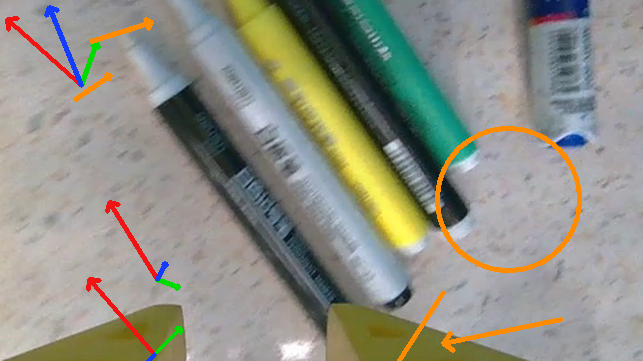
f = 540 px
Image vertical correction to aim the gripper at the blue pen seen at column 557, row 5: Up
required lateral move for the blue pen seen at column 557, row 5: Right
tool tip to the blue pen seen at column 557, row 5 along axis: 11 centimetres
